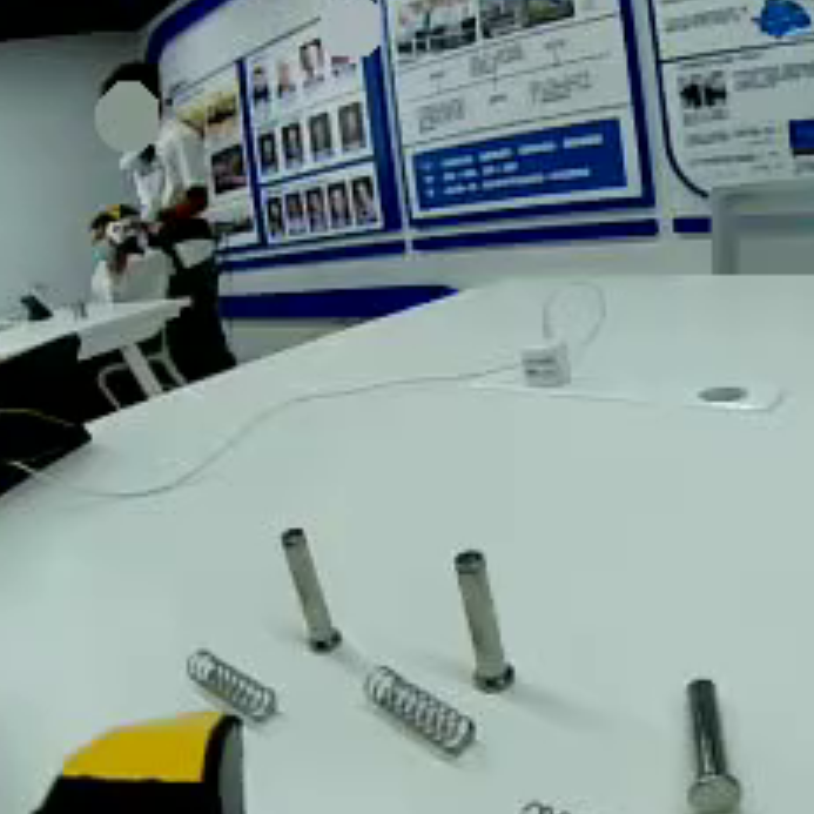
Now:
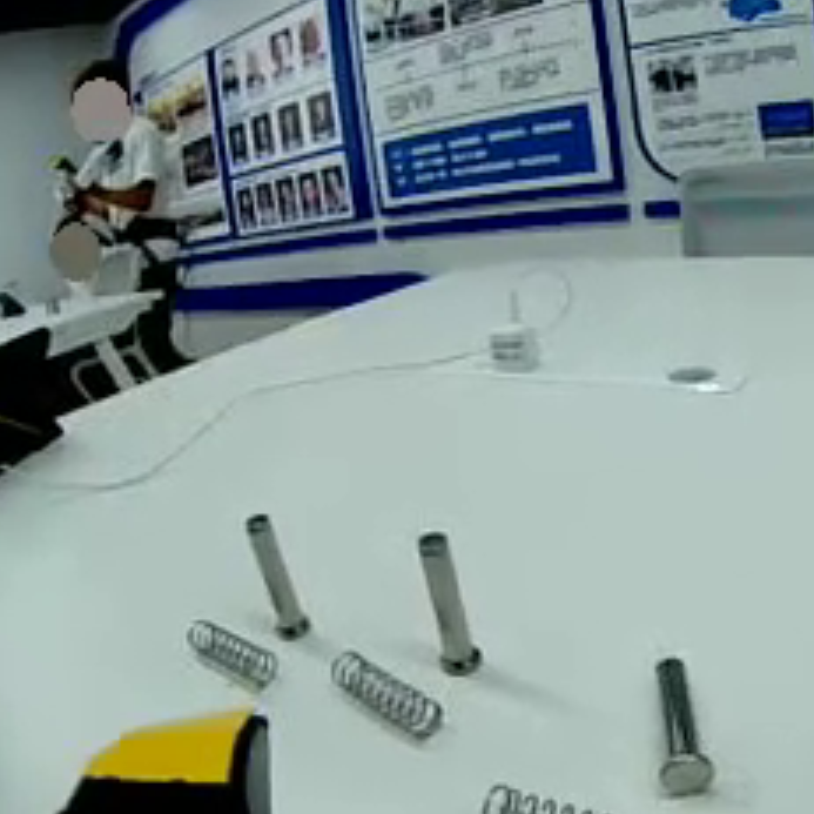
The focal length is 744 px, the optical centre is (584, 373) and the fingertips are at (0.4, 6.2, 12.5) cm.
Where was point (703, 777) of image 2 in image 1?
[730, 797]
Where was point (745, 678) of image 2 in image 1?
[772, 695]
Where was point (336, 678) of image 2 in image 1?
[369, 692]
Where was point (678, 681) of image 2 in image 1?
[708, 702]
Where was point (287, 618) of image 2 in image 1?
[318, 631]
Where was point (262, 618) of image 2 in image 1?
[293, 631]
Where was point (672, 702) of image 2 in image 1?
[702, 722]
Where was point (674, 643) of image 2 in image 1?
[704, 665]
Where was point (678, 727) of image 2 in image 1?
[707, 748]
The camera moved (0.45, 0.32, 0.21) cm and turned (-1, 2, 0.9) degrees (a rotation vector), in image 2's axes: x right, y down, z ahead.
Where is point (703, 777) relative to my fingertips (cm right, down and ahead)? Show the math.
Same point in image 1: (730, 797)
Lens distortion: too large to triangulate
Depth ≈ 20.1 cm
Right of the camera ≈ 3.6 cm
Down from the camera ≈ 12.3 cm
Offset = (right, down, depth) - fingertips = (3.6, 12.3, 20.1) - (0.4, 6.2, 12.5) = (3.2, 6.1, 7.6) cm
Would closing now pinch that exact spot? no
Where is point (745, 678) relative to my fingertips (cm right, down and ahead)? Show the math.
Same point in image 1: (772, 695)
Lens distortion: too large to triangulate
Depth ≈ 25.1 cm
Right of the camera ≈ 5.9 cm
Down from the camera ≈ 11.1 cm
Offset = (right, down, depth) - fingertips = (5.9, 11.1, 25.1) - (0.4, 6.2, 12.5) = (5.5, 4.9, 12.6) cm
Would closing now pinch that exact spot? no
